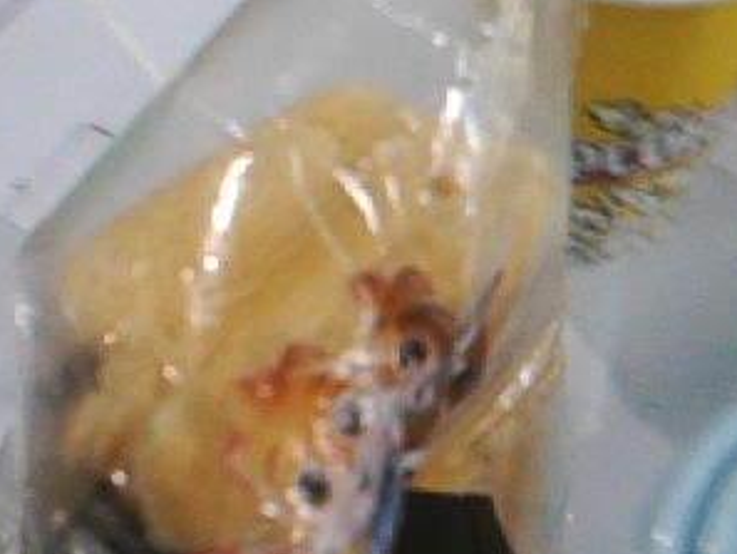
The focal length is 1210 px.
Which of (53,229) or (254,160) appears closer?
(254,160)

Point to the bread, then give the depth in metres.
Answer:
(269, 331), 0.102 metres

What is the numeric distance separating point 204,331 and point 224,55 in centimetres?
4.6

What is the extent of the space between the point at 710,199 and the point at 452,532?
1.499ft

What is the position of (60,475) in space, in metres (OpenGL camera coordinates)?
(-0.025, -0.016, -0.099)

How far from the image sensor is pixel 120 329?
0.104m

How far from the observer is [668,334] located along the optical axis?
50.8cm

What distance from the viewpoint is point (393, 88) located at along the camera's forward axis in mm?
132

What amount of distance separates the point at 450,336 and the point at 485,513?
0.017 metres

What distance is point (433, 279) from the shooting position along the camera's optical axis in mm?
116

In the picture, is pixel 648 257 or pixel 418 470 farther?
pixel 648 257

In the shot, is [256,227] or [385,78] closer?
[256,227]

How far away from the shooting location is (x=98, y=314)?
0.107m

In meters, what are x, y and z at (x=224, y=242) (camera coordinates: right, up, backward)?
(-0.013, 0.003, -0.109)

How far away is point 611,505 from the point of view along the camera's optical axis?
0.470 meters

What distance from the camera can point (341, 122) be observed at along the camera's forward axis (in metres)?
0.120

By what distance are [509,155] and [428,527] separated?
42 millimetres

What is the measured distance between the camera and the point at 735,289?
1.697 ft
